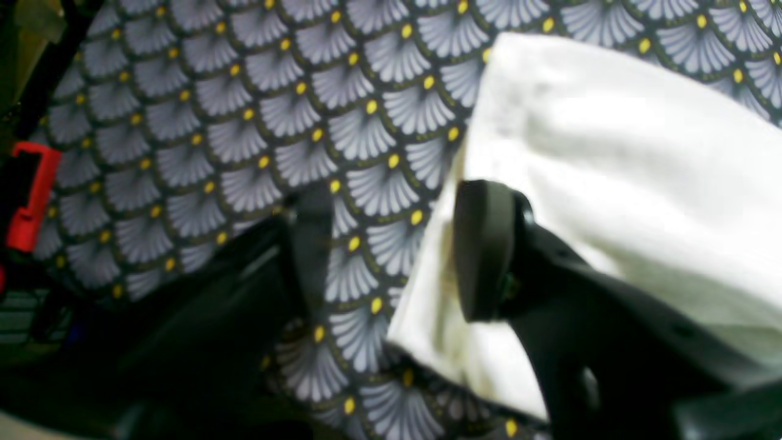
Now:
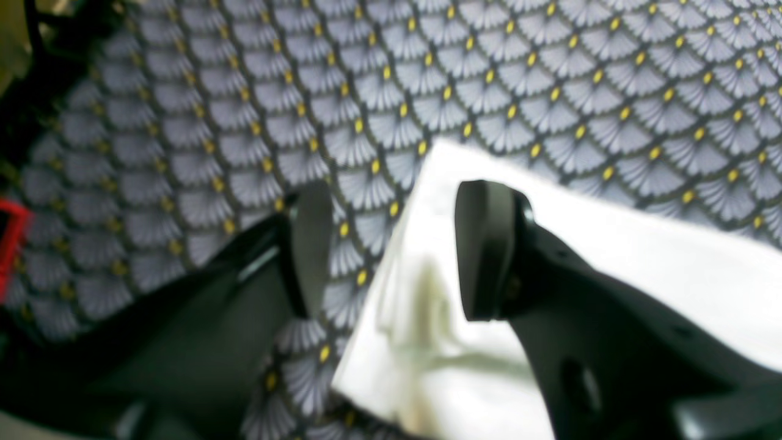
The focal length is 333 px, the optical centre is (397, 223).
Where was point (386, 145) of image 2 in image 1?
[441, 54]
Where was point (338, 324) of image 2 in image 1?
[391, 270]
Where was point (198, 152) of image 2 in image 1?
[224, 75]
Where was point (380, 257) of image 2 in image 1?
[439, 191]
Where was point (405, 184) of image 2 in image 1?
[467, 100]
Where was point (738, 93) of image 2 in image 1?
out of view
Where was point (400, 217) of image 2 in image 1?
[461, 142]
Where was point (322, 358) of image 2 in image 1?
[375, 309]
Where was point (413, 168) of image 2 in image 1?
[477, 78]
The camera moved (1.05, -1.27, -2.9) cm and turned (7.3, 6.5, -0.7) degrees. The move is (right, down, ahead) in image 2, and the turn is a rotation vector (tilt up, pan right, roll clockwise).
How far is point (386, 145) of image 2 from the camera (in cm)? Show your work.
Match in image 1: (441, 54)
Lens distortion: small
Corrected for the turn = (441, 54) rotated by (-7.3, -6.5, 0.7) degrees = (403, 106)
Shift in y = 106 - 145 = -39 px
Pixels from centre = 106 - 223 = -117 px
Depth = (focal length × move down - pixels from centre × move ahead) / shift = (333 × (-1.27) - (-117) × (-2.9)) / (-39) = (-422.91 - 339.3) / (-39) = -762.21 / (-39) = 19.5 cm
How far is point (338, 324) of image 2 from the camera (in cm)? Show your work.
Match in image 1: (391, 270)
Lens distortion: small
Corrected for the turn = (391, 270) rotated by (-7.3, -6.5, 0.7) degrees = (351, 315)
Shift in x = 351 - 338 = 13 px
Pixels from centre = 351 - 397 = -46 px
Depth = (focal length × move right - pixels from centre × move ahead) / shift = (333 × 1.05 - (-46) × (-2.9)) / 13 = (349.65 - 133.4) / 13 = 216.25 / 13 = 16.6 cm
